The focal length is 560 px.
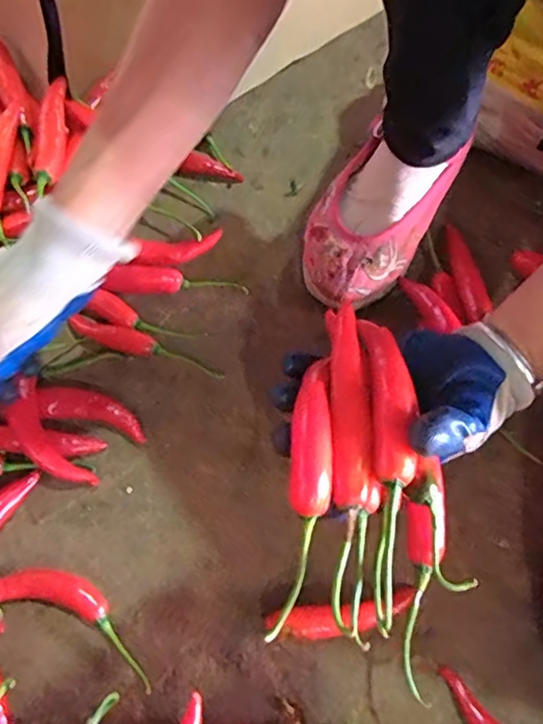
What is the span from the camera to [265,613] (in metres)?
0.367

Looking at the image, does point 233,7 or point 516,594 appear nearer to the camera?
point 233,7

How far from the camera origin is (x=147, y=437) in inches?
16.60

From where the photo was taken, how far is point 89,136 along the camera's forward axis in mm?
312

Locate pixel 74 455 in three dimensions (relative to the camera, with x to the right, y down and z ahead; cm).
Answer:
(-14.5, 6.9, 41.4)

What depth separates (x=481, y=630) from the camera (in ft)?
1.193

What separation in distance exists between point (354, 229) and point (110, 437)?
10.03 inches

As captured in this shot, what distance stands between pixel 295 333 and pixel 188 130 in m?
0.184

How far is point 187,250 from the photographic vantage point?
0.485m

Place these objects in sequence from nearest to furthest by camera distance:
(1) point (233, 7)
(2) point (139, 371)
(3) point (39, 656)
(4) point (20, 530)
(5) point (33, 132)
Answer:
(1) point (233, 7)
(3) point (39, 656)
(4) point (20, 530)
(2) point (139, 371)
(5) point (33, 132)

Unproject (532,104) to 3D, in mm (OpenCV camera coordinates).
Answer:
(226, -223, 488)

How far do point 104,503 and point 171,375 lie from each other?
4.28 inches

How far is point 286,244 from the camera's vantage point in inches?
19.98

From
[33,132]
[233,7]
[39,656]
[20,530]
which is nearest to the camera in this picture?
[233,7]

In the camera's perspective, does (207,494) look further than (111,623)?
Yes

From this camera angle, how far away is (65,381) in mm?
432

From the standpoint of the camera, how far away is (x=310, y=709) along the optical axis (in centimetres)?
34.4

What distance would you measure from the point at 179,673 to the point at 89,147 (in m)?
0.320

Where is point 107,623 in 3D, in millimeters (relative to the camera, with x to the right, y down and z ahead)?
(-105, 167, 359)

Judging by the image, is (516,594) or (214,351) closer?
(516,594)

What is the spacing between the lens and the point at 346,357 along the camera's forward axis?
318 mm

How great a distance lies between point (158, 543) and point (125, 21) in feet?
1.601

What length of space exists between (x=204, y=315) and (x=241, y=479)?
14.3 centimetres
